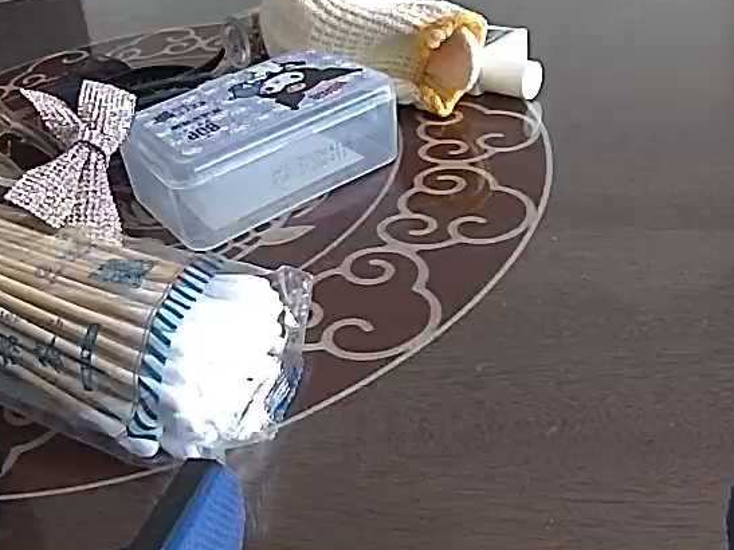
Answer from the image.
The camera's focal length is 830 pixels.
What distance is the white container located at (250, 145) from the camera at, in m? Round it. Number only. 0.26
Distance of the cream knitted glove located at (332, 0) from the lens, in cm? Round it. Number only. 32
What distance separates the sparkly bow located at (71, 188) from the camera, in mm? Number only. 230
